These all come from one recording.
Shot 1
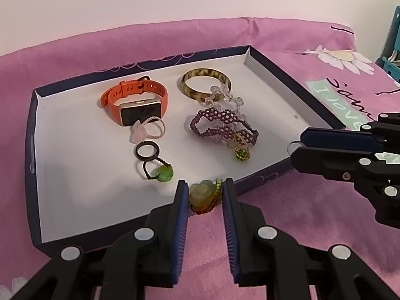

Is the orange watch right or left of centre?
left

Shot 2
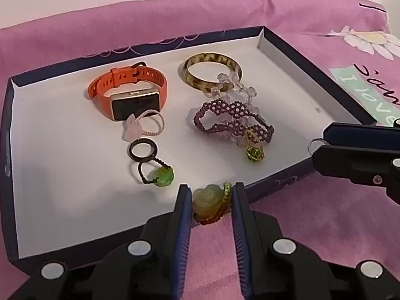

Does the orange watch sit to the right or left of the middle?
left

